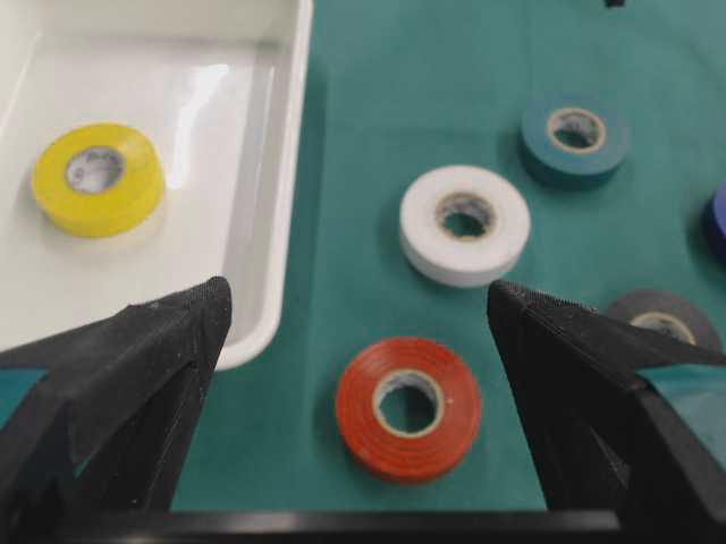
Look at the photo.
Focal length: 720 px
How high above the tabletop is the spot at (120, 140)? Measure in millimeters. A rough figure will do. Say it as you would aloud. twenty-five millimetres
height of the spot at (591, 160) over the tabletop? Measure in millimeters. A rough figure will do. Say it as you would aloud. nineteen millimetres
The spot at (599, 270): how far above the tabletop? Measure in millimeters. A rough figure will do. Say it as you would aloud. zero millimetres
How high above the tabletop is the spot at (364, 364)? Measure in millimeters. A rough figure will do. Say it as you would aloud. nineteen millimetres
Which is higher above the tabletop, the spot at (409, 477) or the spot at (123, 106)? the spot at (409, 477)
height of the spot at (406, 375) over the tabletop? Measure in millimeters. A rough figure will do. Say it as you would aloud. seventeen millimetres
